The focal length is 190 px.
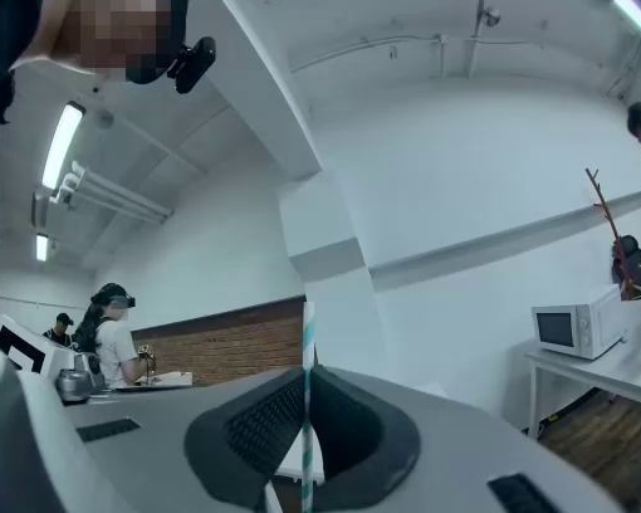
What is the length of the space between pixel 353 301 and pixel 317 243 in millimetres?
373

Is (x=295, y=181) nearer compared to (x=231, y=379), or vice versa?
(x=295, y=181)

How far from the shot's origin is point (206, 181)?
179.2 centimetres

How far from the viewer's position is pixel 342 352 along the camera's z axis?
966mm

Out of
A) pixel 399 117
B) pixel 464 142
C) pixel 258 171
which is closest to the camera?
pixel 464 142

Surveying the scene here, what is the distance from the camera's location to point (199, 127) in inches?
55.21

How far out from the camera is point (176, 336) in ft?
5.21

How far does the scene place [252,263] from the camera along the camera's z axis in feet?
4.41

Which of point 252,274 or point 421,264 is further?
point 252,274

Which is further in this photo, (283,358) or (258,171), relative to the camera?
(258,171)

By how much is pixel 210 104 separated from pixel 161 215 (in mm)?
1415

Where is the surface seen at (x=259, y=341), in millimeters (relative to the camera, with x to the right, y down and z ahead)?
(-460, 641, 1310)

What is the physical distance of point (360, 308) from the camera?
1000 millimetres

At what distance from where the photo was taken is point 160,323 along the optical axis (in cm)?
152.8

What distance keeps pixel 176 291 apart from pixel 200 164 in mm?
1376

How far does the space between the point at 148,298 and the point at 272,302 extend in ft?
5.60

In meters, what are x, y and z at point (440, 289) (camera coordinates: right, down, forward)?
(0.730, 0.193, 1.042)

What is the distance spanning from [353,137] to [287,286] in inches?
47.57

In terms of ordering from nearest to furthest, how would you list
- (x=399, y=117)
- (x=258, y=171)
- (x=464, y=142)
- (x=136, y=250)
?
(x=464, y=142) → (x=399, y=117) → (x=258, y=171) → (x=136, y=250)

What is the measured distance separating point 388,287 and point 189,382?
4.940ft

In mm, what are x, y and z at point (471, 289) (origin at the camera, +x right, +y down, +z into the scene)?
(925, 188, 983)

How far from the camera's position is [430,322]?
1.01 meters

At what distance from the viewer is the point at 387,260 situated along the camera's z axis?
3.405 ft
